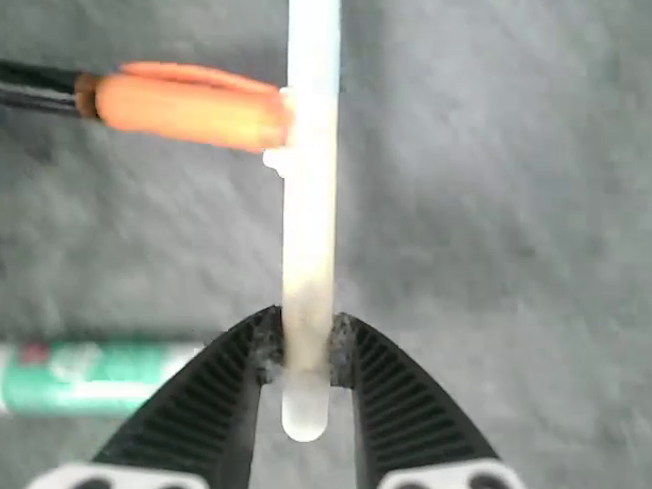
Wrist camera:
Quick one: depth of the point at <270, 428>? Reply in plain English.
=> From the viewpoint of this photo, the point at <270, 428> is 0.166 metres away.
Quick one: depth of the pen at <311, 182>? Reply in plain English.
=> From the viewpoint of this photo, the pen at <311, 182> is 0.117 metres away.
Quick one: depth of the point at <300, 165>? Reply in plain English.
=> From the viewpoint of this photo, the point at <300, 165> is 0.117 metres away.
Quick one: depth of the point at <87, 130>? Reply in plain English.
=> From the viewpoint of this photo, the point at <87, 130> is 0.146 metres away.
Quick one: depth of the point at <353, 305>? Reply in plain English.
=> From the viewpoint of this photo, the point at <353, 305> is 0.157 metres away.
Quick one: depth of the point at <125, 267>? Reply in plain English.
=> From the viewpoint of this photo, the point at <125, 267> is 0.155 metres away.
